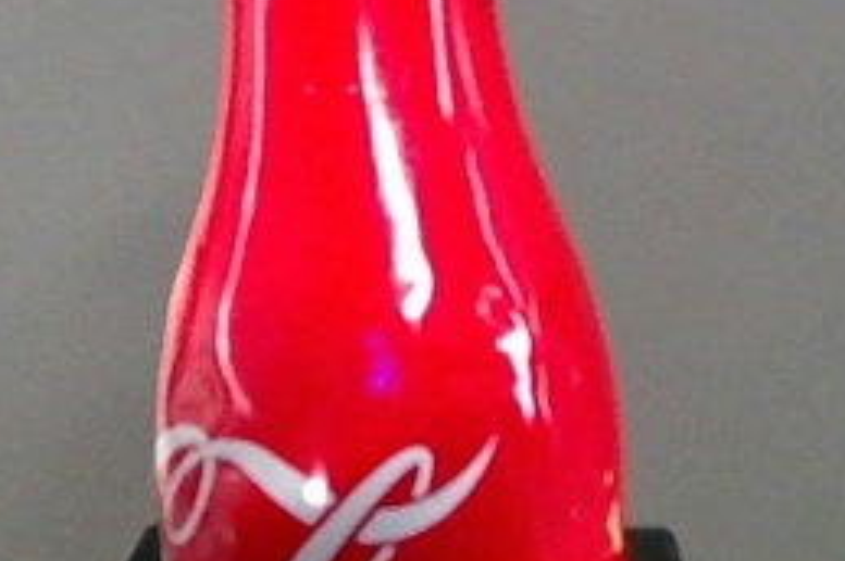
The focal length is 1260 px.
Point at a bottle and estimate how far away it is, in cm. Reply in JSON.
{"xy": [386, 458], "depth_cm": 12.1}
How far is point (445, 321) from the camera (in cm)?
12.3
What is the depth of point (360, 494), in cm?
12.1
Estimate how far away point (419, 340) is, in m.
0.122
